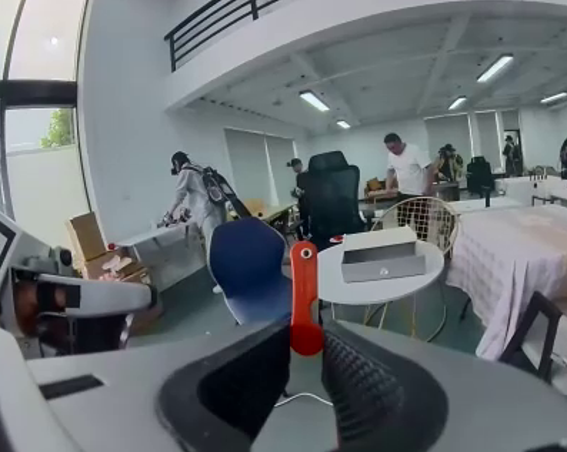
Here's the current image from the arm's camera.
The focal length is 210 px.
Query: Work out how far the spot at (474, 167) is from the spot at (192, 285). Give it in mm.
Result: 5857
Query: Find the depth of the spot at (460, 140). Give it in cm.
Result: 413.3
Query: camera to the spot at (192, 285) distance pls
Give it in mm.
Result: 2578
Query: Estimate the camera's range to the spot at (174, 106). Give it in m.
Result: 2.774
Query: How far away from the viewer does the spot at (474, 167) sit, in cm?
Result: 362.7
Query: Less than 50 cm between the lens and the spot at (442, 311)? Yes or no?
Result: no
